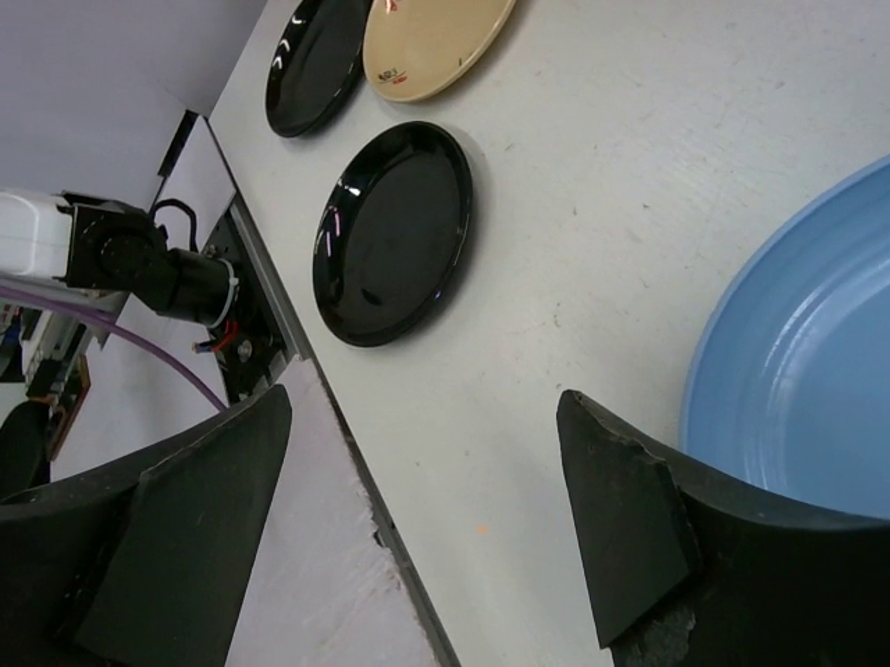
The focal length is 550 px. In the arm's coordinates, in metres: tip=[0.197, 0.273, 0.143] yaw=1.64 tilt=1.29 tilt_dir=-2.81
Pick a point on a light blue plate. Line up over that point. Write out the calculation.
Light blue plate: at (786, 403)
Going straight down, the gripper lands at: (621, 443)
Offset right in the image ≈ 0.067 m
Offset up in the image ≈ 0.009 m
Image right, in the arm's axes = (cos(yaw), sin(yaw)) = (cos(1.64), sin(1.64)) = (-0.069, 0.998)
Image up, in the arm's axes = (-sin(yaw), cos(yaw)) = (-0.998, -0.069)
Move = offset right × image right + offset up × image up = 0.067 × (-0.069, 0.998) + 0.009 × (-0.998, -0.069) = (-0.014, 0.066) m
Goal = tip + move = (0.197, 0.273) + (-0.014, 0.066) = (0.183, 0.339) m
Length of the move = √((-0.014)² + 0.066²) = 0.067 m
Lined up to begin with (within 0.02 m)? 0.067 ≥ 0.02, so no
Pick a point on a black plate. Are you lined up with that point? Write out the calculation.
Black plate: at (394, 228)
Going straight down, the gripper lands at: (621, 443)
Offset right in the image ≈ -0.141 m
Offset up in the image ≈ 0.151 m
Image right, in the arm's axes = (cos(yaw), sin(yaw)) = (cos(1.64), sin(1.64)) = (-0.069, 0.998)
Image up, in the arm's axes = (-sin(yaw), cos(yaw)) = (-0.998, -0.069)
Move = offset right × image right + offset up × image up = -0.141 × (-0.069, 0.998) + 0.151 × (-0.998, -0.069) = (-0.141, -0.151) m
Goal = tip + move = (0.197, 0.273) + (-0.141, -0.151) = (0.056, 0.122) m
Length of the move = √((-0.141)² + (-0.151)²) = 0.207 m
Lined up (within 0.02 m)? 0.207 ≥ 0.02, so no
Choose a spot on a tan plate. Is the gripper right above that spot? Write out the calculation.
Tan plate: at (422, 42)
Going straight down, the gripper lands at: (621, 443)
Offset right in the image ≈ -0.117 m
Offset up in the image ≈ 0.292 m
Image right, in the arm's axes = (cos(yaw), sin(yaw)) = (cos(1.64), sin(1.64)) = (-0.069, 0.998)
Image up, in the arm's axes = (-sin(yaw), cos(yaw)) = (-0.998, -0.069)
Move = offset right × image right + offset up × image up = -0.117 × (-0.069, 0.998) + 0.292 × (-0.998, -0.069) = (-0.283, -0.137) m
Goal = tip + move = (0.197, 0.273) + (-0.283, -0.137) = (-0.086, 0.136) m
Length of the move = √((-0.283)² + (-0.137)²) = 0.314 m
Lined up (within 0.02 m)? 0.314 ≥ 0.02, so no
